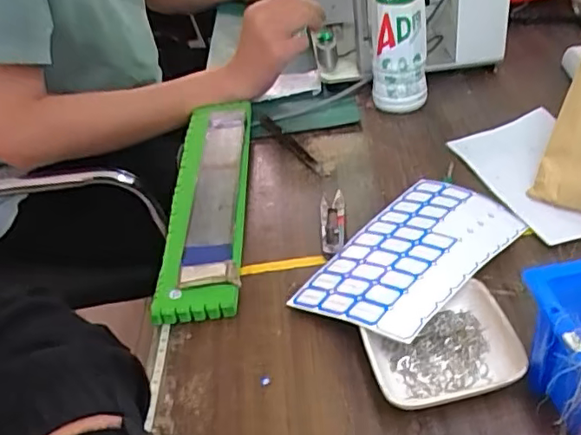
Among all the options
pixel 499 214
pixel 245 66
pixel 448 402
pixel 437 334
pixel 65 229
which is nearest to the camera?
pixel 448 402

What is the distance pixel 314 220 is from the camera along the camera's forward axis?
21.94 inches

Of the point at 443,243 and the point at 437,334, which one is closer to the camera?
the point at 437,334

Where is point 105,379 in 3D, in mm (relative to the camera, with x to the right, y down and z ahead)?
(-96, 85, 313)

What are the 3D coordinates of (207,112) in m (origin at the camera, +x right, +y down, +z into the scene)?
(-0.098, -0.127, 0.714)

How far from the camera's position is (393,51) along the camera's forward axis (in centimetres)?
67.2

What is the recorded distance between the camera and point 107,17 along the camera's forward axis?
2.777 ft

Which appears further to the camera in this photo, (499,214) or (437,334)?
(499,214)

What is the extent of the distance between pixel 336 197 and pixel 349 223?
48mm

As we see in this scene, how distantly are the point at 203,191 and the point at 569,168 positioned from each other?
1.135ft

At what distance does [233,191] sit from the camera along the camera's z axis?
1.858 feet

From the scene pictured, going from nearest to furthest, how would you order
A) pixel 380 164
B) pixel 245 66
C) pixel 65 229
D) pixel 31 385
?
pixel 31 385 < pixel 380 164 < pixel 245 66 < pixel 65 229

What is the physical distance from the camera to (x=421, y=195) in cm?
54.0

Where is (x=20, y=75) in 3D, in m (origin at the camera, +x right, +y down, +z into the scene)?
(-0.300, -0.159, 0.690)

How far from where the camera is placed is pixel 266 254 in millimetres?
532

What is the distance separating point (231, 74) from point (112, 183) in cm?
21.0

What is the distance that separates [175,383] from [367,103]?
1.520 feet

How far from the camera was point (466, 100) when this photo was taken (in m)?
0.72

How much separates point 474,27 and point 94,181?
578mm

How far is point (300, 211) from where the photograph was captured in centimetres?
57.4

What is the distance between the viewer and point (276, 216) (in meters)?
0.58

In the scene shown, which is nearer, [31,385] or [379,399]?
[31,385]

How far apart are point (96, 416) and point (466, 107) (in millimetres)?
581
